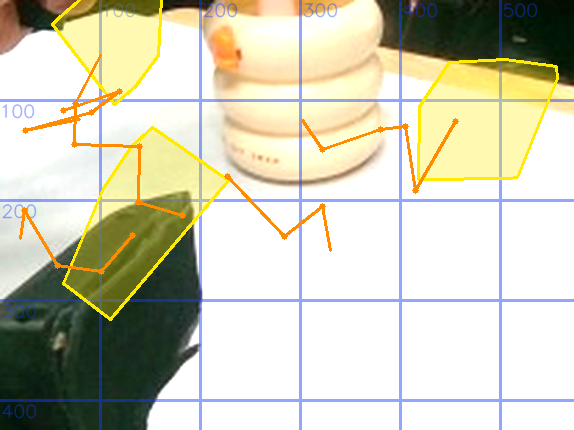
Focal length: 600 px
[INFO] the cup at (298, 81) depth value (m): 0.327
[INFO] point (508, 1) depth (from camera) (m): 2.017
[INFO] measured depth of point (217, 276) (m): 0.304
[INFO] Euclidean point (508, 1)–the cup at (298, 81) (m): 1.982
